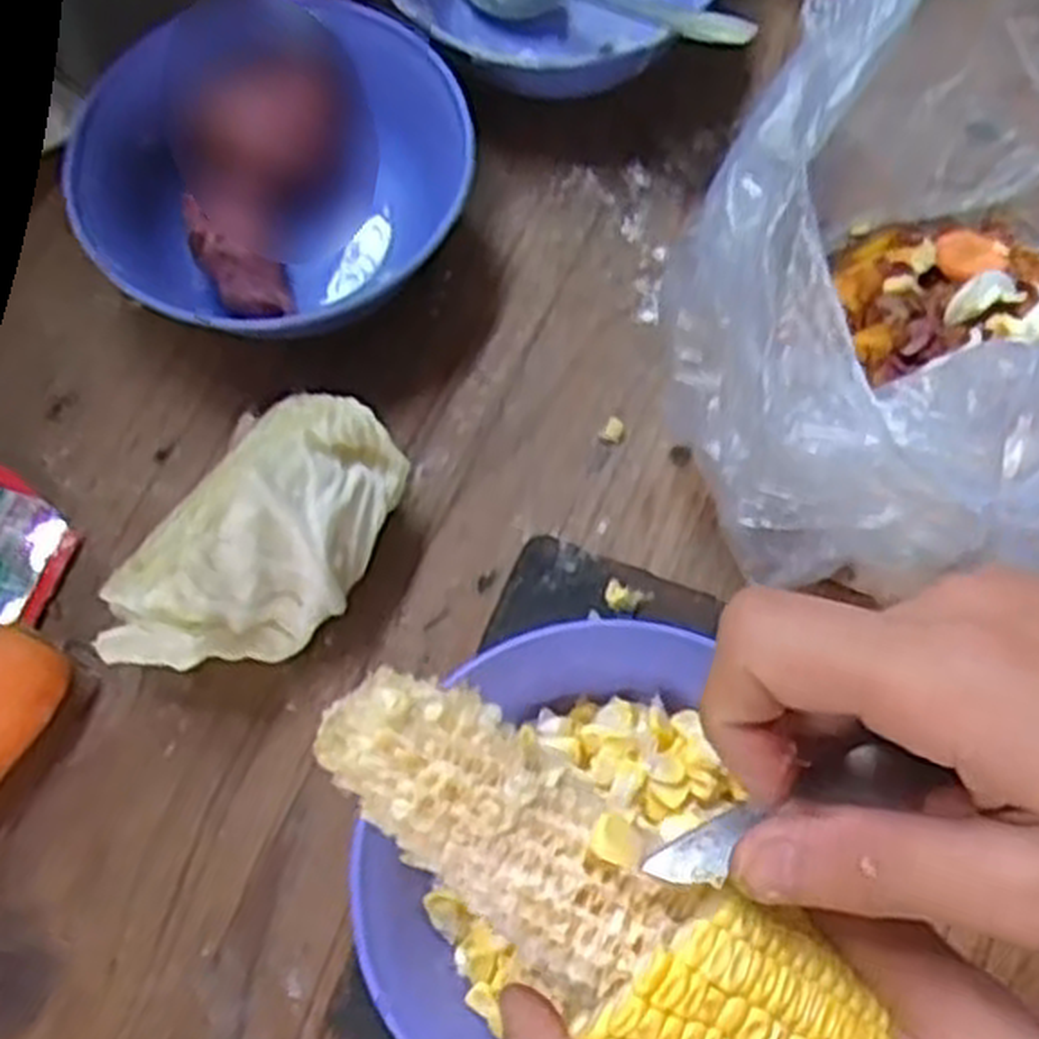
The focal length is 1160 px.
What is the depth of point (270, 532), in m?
0.358
